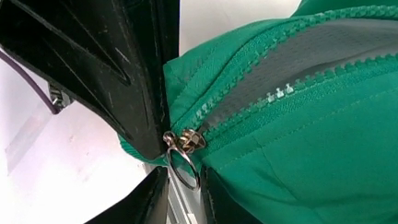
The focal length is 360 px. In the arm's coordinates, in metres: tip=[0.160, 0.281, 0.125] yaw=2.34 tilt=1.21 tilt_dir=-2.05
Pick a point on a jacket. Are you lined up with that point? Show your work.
Jacket: pixel (365, 147)
Going straight down, the gripper lands at: (184, 174)
Gap right in the picture ≈ 0.066 m
Gap up in the picture ≈ 0.007 m
Picture right, in the arm's axes = (cos(yaw), sin(yaw)) = (cos(2.34), sin(2.34)) = (-0.696, 0.718)
Picture up, in the arm's axes = (-sin(yaw), cos(yaw)) = (-0.718, -0.696)
Move = gap right · picture right + gap up · picture up = 0.066 · (-0.696, 0.718) + 0.007 · (-0.718, -0.696) = (-0.051, 0.043) m
New position = tip + move = (0.160, 0.281) + (-0.051, 0.043) = (0.109, 0.324) m
Length of the move = √((-0.051)² + 0.043²) = 0.067 m
Lined up (within 0.02 m)? 0.067 ≥ 0.02, so no
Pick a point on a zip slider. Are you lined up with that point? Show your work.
Zip slider: pixel (188, 138)
Going straight down, the gripper lands at: (184, 174)
Gap right in the picture ≈ 0.010 m
Gap up in the picture ≈ 0.012 m
Picture right, in the arm's axes = (cos(yaw), sin(yaw)) = (cos(2.34), sin(2.34)) = (-0.696, 0.718)
Picture up, in the arm's axes = (-sin(yaw), cos(yaw)) = (-0.718, -0.696)
Move = gap right · picture right + gap up · picture up = 0.010 · (-0.696, 0.718) + 0.012 · (-0.718, -0.696) = (-0.016, -0.001) m
New position = tip + move = (0.160, 0.281) + (-0.016, -0.001) = (0.144, 0.280) m
Length of the move = √((-0.016)² + (-0.001)²) = 0.016 m
Lined up (within 0.02 m)? 0.016 < 0.02, so yes
